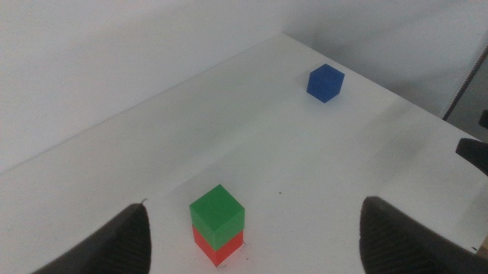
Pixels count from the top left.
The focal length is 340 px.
tool tip to the green cube near (216, 210), distance please
A) 32.5 cm B) 67.5 cm C) 46.8 cm D) 22.6 cm
A
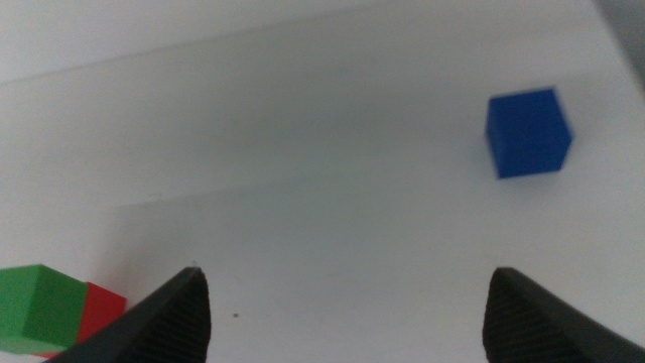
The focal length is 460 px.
tool tip to the blue cube near (529, 136), distance please
A) 27.4 cm B) 15.4 cm
A
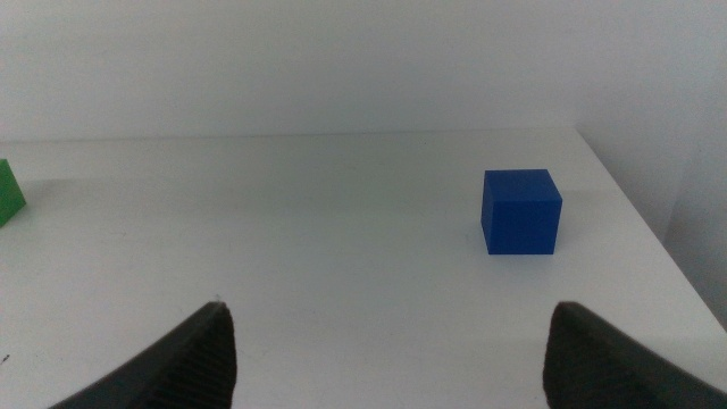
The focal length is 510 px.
tool tip to the blue cube near (520, 197), distance please
A) 29.6 cm B) 48.6 cm C) 79.8 cm D) 18.0 cm
A
